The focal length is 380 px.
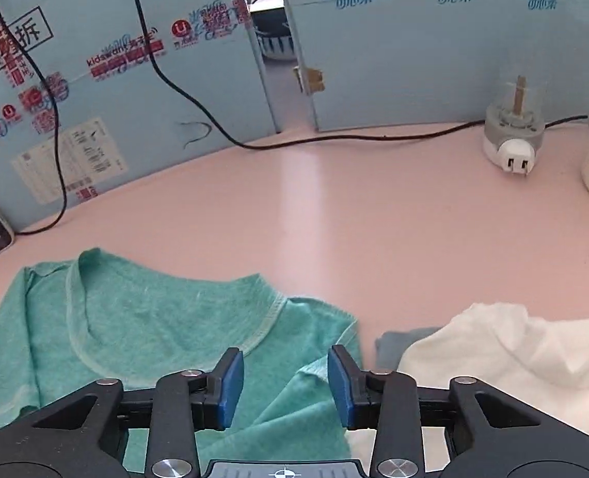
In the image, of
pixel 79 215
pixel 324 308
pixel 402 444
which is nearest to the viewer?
pixel 402 444

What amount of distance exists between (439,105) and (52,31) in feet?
1.232

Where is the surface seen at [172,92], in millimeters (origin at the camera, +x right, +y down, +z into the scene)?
(-116, -143, 340)

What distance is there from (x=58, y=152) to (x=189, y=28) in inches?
7.64

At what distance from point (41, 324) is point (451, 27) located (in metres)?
0.452

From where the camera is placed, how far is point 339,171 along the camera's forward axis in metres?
0.341

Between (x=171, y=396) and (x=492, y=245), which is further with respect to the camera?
(x=492, y=245)

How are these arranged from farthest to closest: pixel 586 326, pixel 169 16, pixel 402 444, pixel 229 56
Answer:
pixel 229 56, pixel 169 16, pixel 586 326, pixel 402 444

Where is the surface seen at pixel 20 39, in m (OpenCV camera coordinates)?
(-0.254, -0.193, 0.257)

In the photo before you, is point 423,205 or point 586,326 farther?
point 423,205

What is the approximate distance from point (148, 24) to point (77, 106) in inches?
4.36

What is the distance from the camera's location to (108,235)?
1.149ft

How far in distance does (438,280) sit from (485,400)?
0.178 metres

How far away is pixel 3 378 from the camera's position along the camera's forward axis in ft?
0.819

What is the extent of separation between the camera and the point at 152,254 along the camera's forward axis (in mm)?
320

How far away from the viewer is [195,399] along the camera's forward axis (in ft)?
0.280

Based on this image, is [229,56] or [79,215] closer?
[229,56]

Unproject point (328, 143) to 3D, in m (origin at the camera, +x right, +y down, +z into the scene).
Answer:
(0.033, -0.095, 0.372)

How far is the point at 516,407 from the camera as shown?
0.069 meters

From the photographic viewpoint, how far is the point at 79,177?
0.379 m

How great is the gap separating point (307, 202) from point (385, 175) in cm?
7.3

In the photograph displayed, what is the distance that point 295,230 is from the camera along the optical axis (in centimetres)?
30.4

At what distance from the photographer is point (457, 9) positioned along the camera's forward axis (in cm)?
26.9
